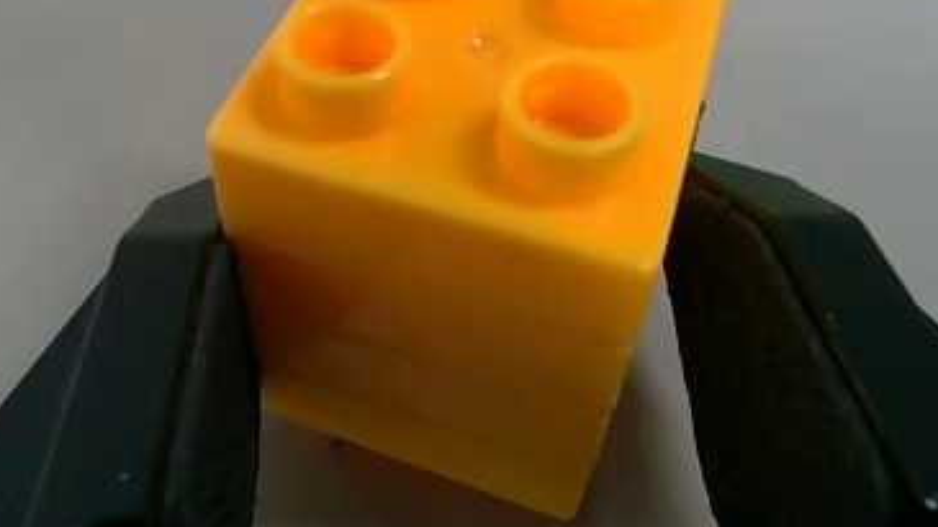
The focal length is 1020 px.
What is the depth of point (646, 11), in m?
0.079
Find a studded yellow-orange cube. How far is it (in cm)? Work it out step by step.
Position in the image: (453, 140)
Endpoints: (232, 96), (663, 240)
Size in pixels = √((663 - 232)² + (240 - 96)²) = 454 px
Actual size ≈ 3.3 cm
Depth = focal length × actual size / size in pixels = 1020 × 3.3 / 454 = 7.4 cm
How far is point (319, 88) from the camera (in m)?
0.072
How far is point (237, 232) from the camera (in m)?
0.079
